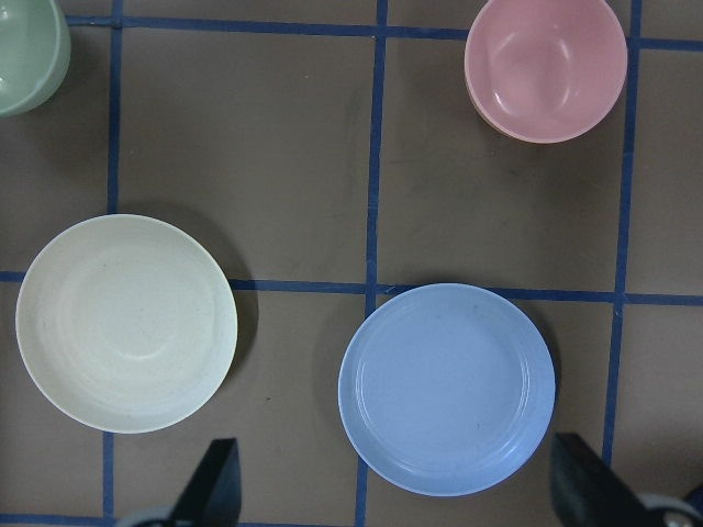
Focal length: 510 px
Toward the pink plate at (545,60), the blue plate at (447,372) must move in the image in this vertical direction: up.
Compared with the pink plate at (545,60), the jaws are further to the left in the image.
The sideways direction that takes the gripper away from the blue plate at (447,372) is left.
